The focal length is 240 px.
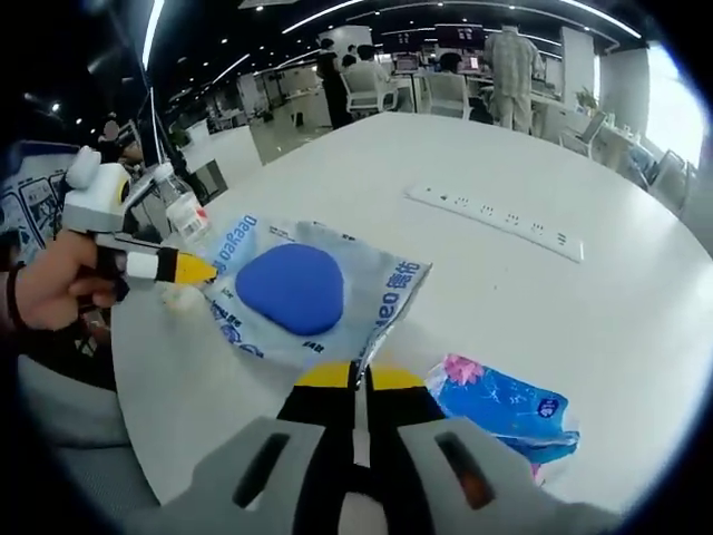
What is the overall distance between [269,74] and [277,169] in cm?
547.8

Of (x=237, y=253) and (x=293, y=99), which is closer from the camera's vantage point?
(x=237, y=253)

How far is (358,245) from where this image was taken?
0.612ft

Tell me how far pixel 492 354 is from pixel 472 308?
0.171ft

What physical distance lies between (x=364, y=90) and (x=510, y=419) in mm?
2926

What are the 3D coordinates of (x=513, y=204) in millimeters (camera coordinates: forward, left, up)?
(308, -241, 92)

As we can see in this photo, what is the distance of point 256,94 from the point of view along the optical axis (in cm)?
397.7

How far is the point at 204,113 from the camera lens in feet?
11.846

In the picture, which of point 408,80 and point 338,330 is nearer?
point 338,330

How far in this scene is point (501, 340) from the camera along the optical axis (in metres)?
0.177

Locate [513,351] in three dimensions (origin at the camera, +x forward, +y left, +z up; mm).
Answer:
(167, -136, -79)

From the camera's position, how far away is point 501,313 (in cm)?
19.5

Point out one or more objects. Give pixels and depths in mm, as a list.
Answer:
- white power strip [496,221]: 286 mm
- blue tissue pack [505,409]: 127 mm

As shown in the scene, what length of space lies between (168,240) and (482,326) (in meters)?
0.627

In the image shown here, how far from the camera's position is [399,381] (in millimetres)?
92

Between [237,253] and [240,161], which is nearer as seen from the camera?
[237,253]

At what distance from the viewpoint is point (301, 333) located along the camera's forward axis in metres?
0.163

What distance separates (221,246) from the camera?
0.214 metres
